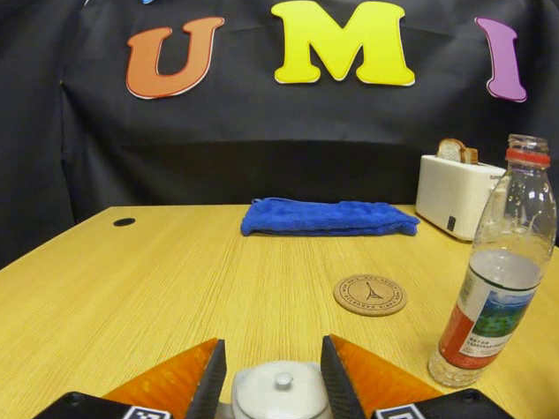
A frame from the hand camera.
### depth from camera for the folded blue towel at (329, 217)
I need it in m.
The folded blue towel at (329, 217) sits about 0.525 meters away.

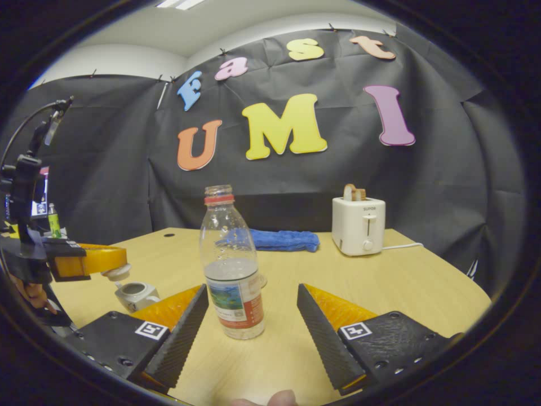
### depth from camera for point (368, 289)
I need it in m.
Point (368, 289) sits about 0.276 meters away.

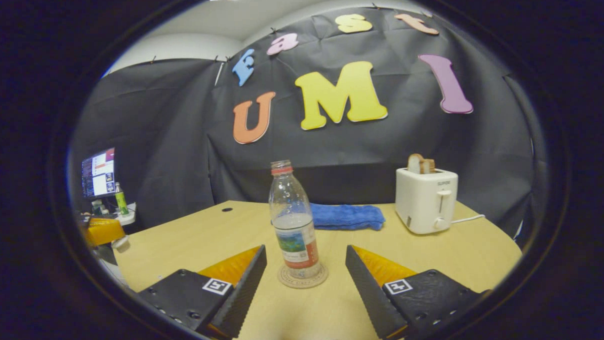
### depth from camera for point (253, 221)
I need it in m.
Point (253, 221) sits about 0.514 meters away.

